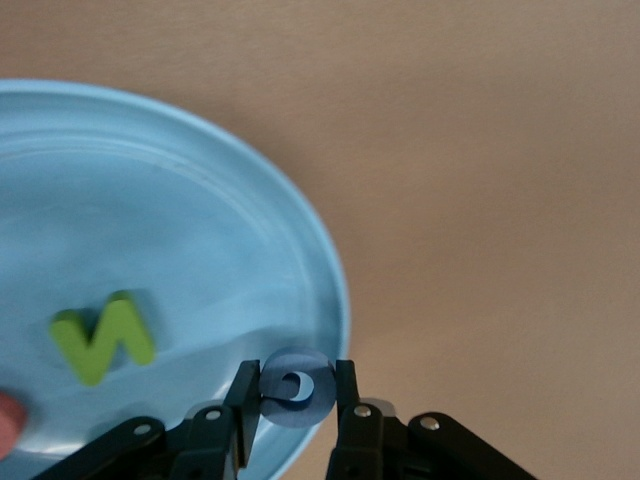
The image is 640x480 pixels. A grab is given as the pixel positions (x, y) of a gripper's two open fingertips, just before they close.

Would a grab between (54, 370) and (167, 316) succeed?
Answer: Yes

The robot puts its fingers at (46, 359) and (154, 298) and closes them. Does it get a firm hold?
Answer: Yes

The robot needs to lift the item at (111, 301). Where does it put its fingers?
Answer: [[38, 364], [172, 310]]

